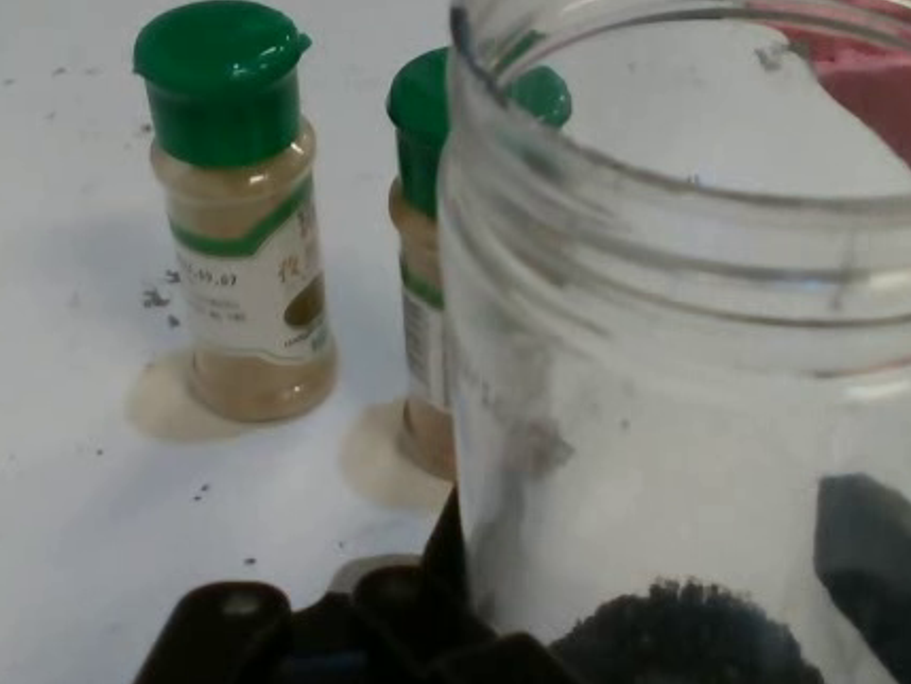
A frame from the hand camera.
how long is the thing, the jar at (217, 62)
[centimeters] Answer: 10.7 centimeters.
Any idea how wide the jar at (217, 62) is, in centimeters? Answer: 3.3 centimeters.
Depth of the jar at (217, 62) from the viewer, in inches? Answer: 10.7 inches.
